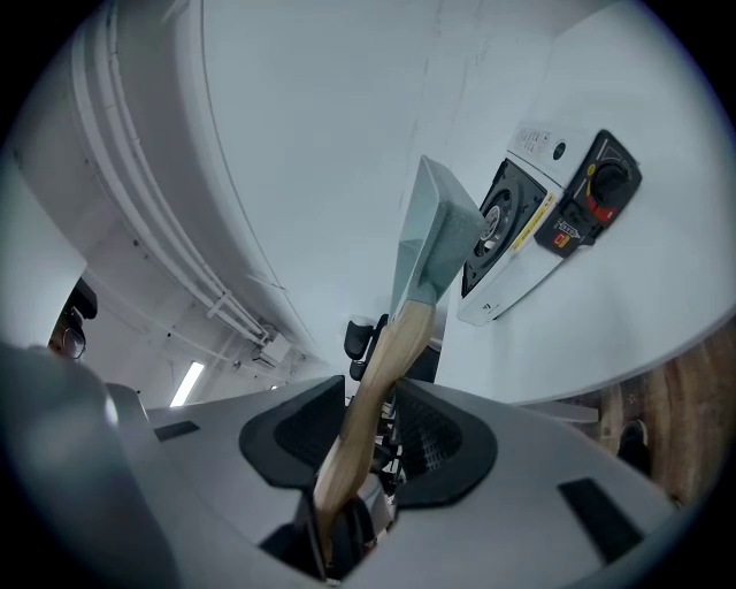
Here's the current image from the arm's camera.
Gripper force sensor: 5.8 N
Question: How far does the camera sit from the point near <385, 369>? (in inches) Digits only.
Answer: 4.2

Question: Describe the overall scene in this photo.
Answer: A wide-angle view shows a gripper holding a wooden-handled tool with a pale blue-green head. Next to it, a white and black portable stove sits on a white table. The room has white walls, pipes and a bright strip light, with a wood-look floor at one side.

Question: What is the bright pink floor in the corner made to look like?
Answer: The floor isn't pink; it's brown and looks like wood.

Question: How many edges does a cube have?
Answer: 12 edges

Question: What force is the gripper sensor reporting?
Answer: 5.8 N

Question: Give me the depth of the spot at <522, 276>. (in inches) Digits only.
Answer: 7.6

